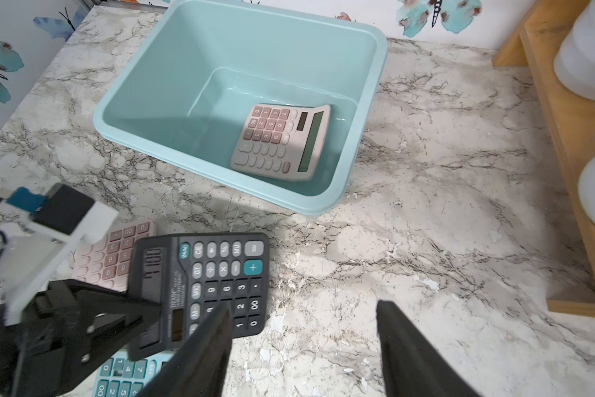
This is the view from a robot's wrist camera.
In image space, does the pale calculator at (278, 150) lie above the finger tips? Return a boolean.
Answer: true
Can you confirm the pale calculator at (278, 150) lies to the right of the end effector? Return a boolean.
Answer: false
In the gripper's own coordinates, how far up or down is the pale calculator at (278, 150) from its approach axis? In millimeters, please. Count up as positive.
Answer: -33
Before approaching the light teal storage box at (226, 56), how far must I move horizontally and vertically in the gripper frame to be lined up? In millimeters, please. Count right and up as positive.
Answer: -116, 85
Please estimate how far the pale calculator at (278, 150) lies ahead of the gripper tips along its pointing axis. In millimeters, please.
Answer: 280
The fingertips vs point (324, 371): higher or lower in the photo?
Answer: higher
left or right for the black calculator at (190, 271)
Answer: left
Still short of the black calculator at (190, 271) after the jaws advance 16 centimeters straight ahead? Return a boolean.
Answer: false
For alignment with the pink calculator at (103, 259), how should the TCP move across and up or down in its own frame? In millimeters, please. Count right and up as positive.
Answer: -277, -155
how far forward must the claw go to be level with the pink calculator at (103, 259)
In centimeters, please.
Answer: 19.2
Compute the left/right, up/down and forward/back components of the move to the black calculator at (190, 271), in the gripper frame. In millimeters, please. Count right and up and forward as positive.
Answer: -115, -106, 125
